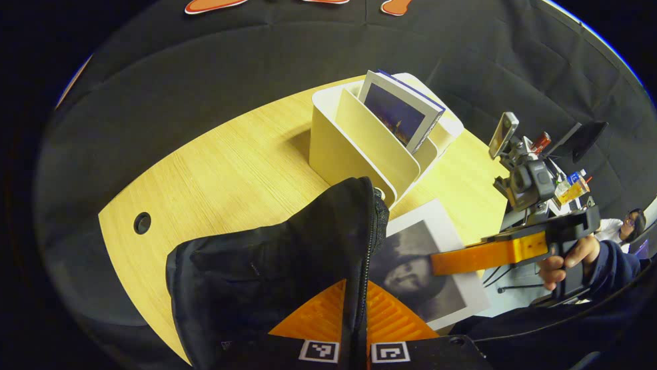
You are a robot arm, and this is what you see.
In camera coordinates, pixel (304, 139) has a depth of 54.7 cm.
Of pixel (478, 73) and pixel (356, 258), the one nearer the lens is pixel (356, 258).
Between pixel (346, 288) and pixel (399, 191), the more distant from the lens is pixel (399, 191).
